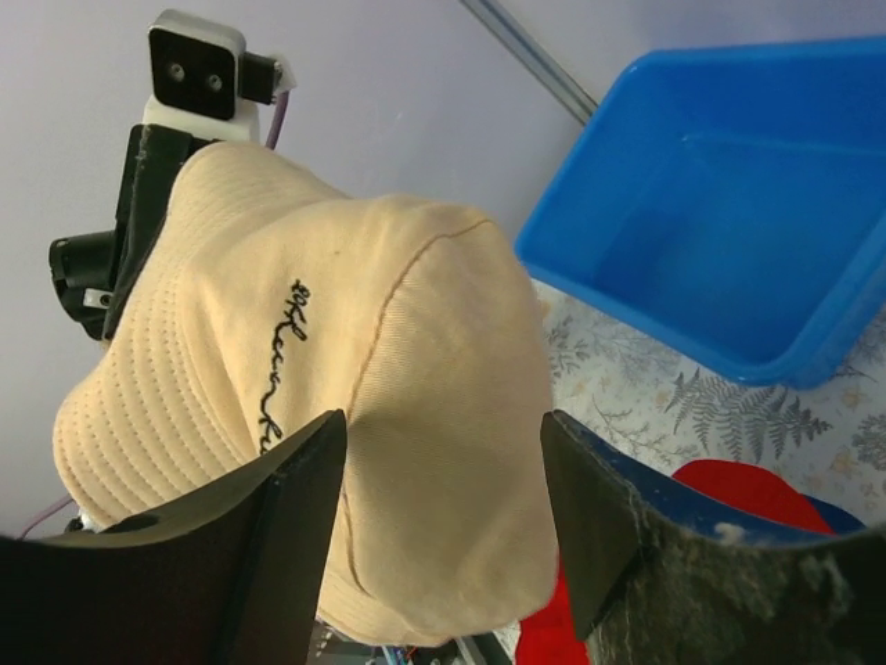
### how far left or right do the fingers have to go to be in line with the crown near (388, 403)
Left 0.6 in

